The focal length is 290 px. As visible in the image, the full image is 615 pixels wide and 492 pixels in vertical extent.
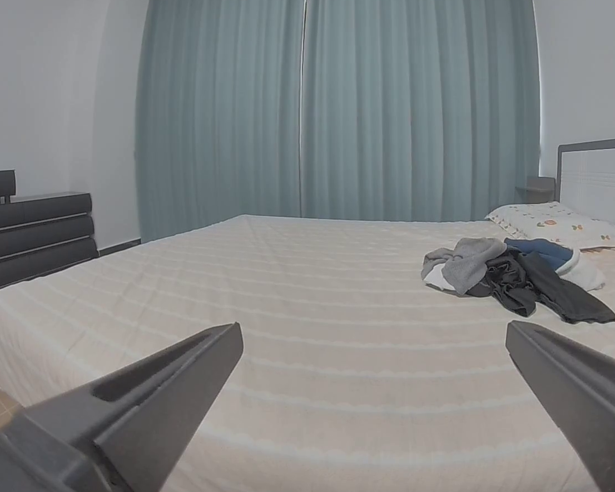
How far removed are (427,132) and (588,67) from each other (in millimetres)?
1053

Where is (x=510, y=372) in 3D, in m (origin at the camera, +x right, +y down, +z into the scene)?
(0.304, 0.216, 0.374)

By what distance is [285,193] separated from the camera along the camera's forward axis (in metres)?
2.079

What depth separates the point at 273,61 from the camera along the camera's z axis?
1847 millimetres

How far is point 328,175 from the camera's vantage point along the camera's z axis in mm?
1952

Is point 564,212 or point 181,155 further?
point 181,155

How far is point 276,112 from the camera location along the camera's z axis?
1940mm

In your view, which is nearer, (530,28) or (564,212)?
(564,212)

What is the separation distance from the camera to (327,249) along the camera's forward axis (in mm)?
1095

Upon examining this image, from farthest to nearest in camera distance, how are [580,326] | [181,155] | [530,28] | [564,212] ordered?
1. [181,155]
2. [530,28]
3. [564,212]
4. [580,326]

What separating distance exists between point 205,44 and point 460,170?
2224 mm

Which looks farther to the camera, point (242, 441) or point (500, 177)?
point (500, 177)

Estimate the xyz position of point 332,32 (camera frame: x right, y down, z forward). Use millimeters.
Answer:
(117, -1469, 1659)

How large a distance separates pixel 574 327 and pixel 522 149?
164.1 centimetres

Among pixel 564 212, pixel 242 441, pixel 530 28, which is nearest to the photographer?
pixel 242 441

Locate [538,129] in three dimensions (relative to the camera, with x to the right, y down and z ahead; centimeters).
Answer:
(153.7, -74.1, 142.1)

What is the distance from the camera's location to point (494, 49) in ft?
4.451

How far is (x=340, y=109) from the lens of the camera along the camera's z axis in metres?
1.798

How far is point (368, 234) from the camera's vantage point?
1309mm

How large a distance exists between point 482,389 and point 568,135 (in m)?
1.596

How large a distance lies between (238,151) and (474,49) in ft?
6.097

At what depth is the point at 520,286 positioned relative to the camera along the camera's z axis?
0.582m

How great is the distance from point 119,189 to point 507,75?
321.6 centimetres
